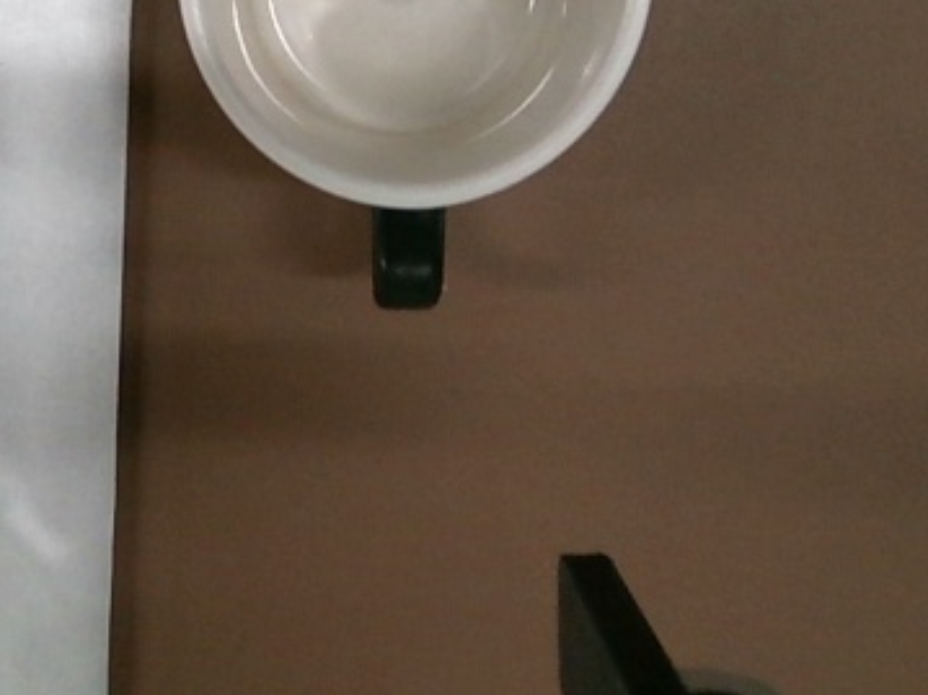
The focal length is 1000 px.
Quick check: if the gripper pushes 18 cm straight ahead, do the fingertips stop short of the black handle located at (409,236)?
No
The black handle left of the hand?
No
